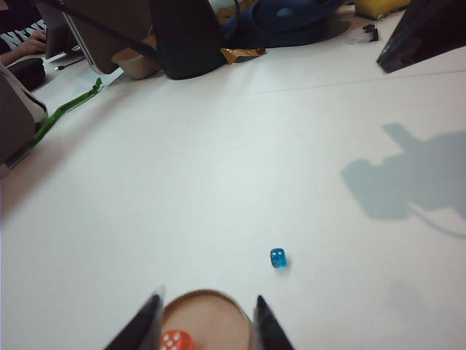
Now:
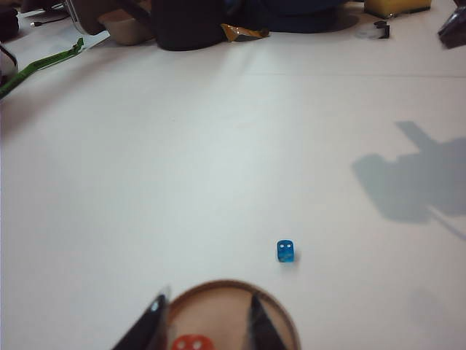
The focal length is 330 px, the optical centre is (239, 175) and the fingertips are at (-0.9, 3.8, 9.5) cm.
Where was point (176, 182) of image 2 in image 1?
[185, 202]
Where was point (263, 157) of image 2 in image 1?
[261, 172]
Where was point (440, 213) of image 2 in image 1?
[421, 209]
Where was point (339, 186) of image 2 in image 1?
[329, 193]
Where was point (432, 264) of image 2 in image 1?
[411, 257]
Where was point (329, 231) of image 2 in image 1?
[318, 236]
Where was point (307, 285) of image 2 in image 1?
[297, 286]
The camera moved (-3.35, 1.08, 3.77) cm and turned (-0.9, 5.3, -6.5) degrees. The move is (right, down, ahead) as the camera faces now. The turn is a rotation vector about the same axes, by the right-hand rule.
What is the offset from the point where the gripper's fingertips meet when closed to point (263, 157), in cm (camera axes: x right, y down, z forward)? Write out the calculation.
Match in image 1: (261, 172)
Lens distortion: small
Corrected for the turn = (261, 172) rotated by (0.9, -5.3, 6.5) degrees = (231, 168)
Parallax in x = 231 − 263 = -32 px
Pixels from centre = 231 − 239 = -8 px
Depth = (focal length × move right − pixels from centre × move ahead) ÷ parallax = (330 × (-3.35) − (-8) × 3.77) ÷ (-32) = (-1105.5 − (-30.16)) ÷ (-32) = -1075.34 ÷ (-32) = 33.6 cm
Right of the camera = (x − centre x) × depth ÷ focal length = (263 − 239) × 33.6 ÷ 330 = 2.4 cm
Down from the camera = (y − centre y) × depth ÷ focal length = (157 − 175) × 33.6 ÷ 330 = -1.8 cm
From the fingertips = (right, down, depth) − fingertips = (2.4, -1.8, 33.6) − (-0.9, 3.8, 9.5) = (3.3, -5.6, 24.1) cm
Is that point where the fingertips would close? no
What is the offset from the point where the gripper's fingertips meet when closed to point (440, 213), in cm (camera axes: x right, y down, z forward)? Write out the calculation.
Match in image 1: (421, 209)
Lens distortion: small
Corrected for the turn = (421, 209) rotated by (0.9, -5.3, 6.5) degrees = (378, 220)
Parallax in x = 378 − 440 = -62 px
Pixels from centre = 378 − 239 = 139 px
Depth = (focal length × move right − pixels from centre × move ahead) ÷ parallax = (330 × (-3.35) − 139 × 3.77) ÷ (-62) = (-1105.5 − 524.03) ÷ (-62) = -1629.53 ÷ (-62) = 26.3 cm
Right of the camera = (x − centre x) × depth ÷ focal length = (440 − 239) × 26.3 ÷ 330 = 16.0 cm
Down from the camera = (y − centre y) × depth ÷ focal length = (213 − 175) × 26.3 ÷ 330 = 3.0 cm
From the fingertips = (right, down, depth) − fingertips = (16.0, 3.0, 26.3) − (-0.9, 3.8, 9.5) = (16.9, -0.8, 16.8) cm
Is that point where the fingertips would close? no
